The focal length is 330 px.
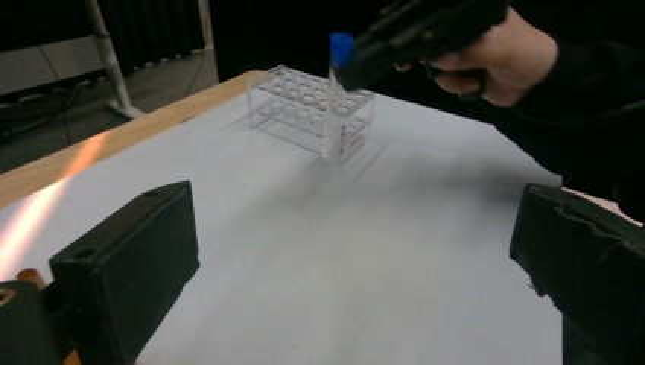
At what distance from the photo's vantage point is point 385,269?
30.2cm

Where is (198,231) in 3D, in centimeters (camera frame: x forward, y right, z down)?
(32.0, -12.1, 4.7)

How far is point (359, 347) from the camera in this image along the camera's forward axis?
0.802ft

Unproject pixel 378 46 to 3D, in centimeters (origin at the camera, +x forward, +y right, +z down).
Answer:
(25.0, 4.2, -10.4)

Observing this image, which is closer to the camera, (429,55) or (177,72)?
(429,55)

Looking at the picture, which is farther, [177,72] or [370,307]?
[177,72]

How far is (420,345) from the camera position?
0.814ft

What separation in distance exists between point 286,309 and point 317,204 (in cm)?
12.9

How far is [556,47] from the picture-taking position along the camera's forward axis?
0.887 ft

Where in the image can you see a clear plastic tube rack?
(312, 110)

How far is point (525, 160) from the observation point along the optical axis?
1.521 feet

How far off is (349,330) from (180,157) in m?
0.298

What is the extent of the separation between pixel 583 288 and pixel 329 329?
213 mm

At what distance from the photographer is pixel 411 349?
0.246 metres

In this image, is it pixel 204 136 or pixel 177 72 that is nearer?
pixel 204 136

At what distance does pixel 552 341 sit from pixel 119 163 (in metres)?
0.476

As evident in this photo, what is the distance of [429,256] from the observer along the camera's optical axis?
0.317m

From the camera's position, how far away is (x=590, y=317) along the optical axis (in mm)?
67
